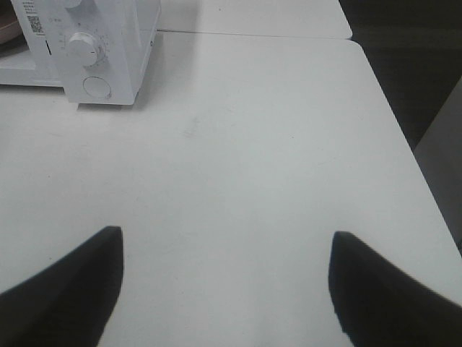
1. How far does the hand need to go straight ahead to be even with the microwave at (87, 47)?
358 mm
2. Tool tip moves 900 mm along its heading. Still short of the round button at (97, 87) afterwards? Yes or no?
No
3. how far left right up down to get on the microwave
165 mm to the left, then 43 mm up
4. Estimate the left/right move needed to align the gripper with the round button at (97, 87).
175 mm to the left
